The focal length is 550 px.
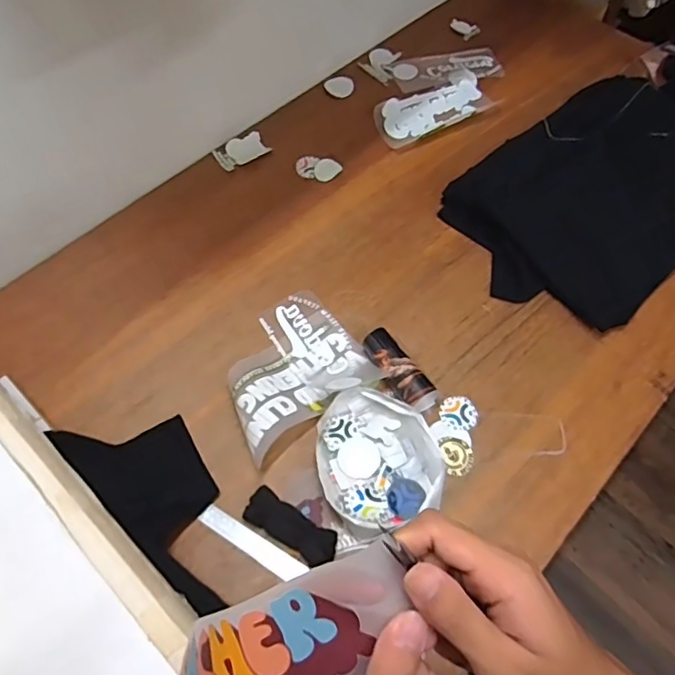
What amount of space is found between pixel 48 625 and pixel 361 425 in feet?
1.441

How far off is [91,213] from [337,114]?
1.749 ft

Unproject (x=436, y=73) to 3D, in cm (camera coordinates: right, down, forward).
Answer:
(22.1, -59.0, 122.4)

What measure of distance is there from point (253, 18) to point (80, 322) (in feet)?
2.153

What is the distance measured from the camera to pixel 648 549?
150.1 cm

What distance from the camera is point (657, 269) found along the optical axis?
1026 millimetres

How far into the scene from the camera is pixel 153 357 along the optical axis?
0.877 meters

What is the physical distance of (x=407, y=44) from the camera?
1278 mm

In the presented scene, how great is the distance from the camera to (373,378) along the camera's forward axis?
852 mm

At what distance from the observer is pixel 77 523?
0.587m

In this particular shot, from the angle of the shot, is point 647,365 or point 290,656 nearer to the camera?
point 290,656

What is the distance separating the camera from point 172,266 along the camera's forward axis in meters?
0.960

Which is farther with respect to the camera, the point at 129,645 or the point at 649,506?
the point at 649,506

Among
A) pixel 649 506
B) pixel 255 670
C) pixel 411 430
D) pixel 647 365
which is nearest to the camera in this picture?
pixel 255 670

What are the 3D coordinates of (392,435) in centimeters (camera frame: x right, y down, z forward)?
(7.8, 14.1, 80.1)

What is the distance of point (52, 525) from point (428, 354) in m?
0.561

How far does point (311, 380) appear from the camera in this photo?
85.1 centimetres

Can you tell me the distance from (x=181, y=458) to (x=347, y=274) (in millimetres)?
400

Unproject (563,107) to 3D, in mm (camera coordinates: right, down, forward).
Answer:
(461, -468, 1118)

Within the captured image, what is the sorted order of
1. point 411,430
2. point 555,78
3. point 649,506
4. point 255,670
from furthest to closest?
1. point 649,506
2. point 555,78
3. point 411,430
4. point 255,670

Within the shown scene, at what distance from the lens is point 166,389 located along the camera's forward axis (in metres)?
0.847

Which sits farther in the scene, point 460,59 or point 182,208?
point 460,59

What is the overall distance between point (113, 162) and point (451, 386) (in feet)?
2.417
